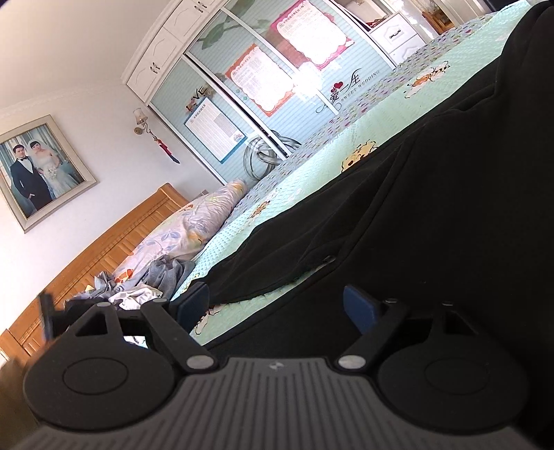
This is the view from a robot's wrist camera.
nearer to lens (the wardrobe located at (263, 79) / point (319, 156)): point (319, 156)
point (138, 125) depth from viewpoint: 7.4 ft
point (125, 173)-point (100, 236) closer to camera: point (100, 236)
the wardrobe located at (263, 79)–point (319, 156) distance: 6.2 ft
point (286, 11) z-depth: 5.7 ft
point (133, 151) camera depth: 6.8 ft
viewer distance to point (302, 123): 7.5 ft
